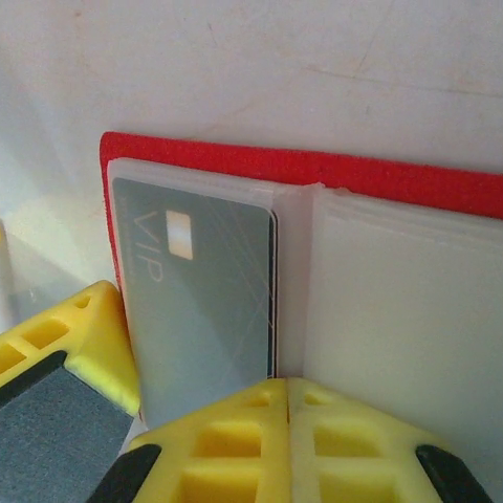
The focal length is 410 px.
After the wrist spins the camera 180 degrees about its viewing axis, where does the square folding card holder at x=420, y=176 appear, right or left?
Left
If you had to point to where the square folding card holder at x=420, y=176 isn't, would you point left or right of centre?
Left
